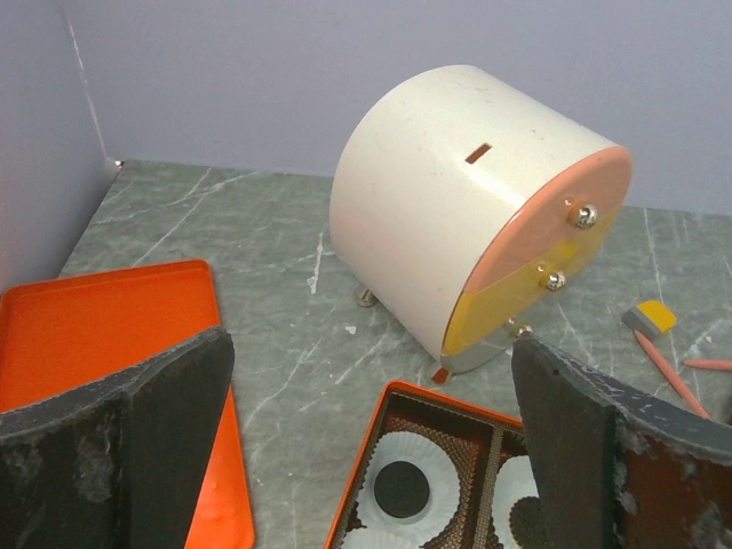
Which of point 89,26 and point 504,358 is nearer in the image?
point 504,358

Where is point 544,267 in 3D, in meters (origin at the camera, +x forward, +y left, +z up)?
(0.414, -0.153, 0.006)

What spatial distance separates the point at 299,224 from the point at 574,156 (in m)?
0.38

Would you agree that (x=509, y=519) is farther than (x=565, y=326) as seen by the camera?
No

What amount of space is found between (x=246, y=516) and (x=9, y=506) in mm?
378

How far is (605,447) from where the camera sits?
0.08m

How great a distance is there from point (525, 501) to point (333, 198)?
1.041 feet

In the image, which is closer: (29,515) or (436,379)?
(29,515)

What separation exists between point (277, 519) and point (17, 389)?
0.879ft

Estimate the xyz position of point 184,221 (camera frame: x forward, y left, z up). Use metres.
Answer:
(0.632, 0.227, 0.067)

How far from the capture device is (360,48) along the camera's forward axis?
601mm

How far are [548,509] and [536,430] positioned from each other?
1.8 cm

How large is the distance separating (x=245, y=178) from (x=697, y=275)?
644 millimetres

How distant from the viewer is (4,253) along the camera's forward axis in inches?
19.86

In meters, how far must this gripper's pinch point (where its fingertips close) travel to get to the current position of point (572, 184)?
0.26

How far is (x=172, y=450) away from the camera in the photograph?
110 millimetres

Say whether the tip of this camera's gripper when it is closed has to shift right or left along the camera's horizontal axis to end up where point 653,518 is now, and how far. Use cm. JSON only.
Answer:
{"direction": "right", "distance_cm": 4.0}

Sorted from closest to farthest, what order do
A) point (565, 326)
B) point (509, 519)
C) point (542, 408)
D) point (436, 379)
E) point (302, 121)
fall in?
point (542, 408) < point (509, 519) < point (436, 379) < point (565, 326) < point (302, 121)

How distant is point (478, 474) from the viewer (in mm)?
424

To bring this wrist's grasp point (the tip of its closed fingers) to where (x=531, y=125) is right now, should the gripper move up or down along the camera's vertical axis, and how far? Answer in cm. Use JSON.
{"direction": "up", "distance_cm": 13.5}

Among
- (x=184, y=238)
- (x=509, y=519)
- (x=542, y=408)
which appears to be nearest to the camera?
(x=542, y=408)

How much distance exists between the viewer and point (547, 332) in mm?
564

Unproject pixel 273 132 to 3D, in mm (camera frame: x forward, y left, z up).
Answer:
(682, 125, 194)

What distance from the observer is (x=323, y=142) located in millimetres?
691

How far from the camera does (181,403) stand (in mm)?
114

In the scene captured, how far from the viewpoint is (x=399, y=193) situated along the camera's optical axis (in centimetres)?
39.3

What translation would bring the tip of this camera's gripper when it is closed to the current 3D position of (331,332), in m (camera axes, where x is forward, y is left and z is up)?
(0.388, 0.039, -0.044)
